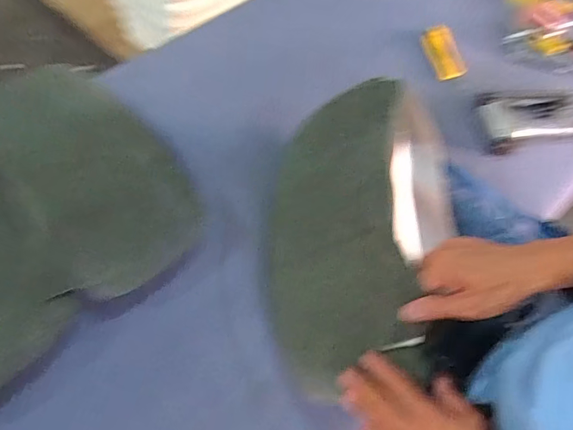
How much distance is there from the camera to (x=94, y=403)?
51.9cm

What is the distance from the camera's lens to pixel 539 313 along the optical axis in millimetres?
437

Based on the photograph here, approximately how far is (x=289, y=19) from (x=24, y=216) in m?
0.649

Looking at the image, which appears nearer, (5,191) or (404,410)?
(404,410)

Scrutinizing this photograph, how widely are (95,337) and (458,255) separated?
456 millimetres

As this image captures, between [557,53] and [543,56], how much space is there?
3.7 cm

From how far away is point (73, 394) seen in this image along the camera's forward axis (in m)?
0.518

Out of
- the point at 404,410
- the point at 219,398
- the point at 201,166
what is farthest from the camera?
the point at 201,166

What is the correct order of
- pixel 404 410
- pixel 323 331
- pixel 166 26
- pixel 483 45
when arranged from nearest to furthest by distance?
1. pixel 404 410
2. pixel 323 331
3. pixel 483 45
4. pixel 166 26

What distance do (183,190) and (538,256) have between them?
0.478m

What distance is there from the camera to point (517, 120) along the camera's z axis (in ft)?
2.471

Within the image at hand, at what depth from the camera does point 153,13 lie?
1.411 meters

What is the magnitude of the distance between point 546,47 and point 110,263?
927 mm

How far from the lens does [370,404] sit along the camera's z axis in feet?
1.373

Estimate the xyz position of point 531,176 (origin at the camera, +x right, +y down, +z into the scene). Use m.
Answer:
(0.463, -0.072, 0.780)

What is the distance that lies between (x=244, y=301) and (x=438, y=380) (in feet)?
0.869

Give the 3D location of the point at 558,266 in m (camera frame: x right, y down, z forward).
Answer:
(0.241, 0.045, 0.365)

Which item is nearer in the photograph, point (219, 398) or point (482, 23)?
point (219, 398)

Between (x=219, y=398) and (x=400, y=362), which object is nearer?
(x=400, y=362)

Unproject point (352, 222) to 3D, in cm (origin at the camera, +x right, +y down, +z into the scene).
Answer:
(7.9, 1.0, 49.8)

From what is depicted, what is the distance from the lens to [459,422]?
1.267 feet

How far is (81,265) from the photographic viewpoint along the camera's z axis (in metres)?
0.548

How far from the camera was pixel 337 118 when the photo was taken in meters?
0.599
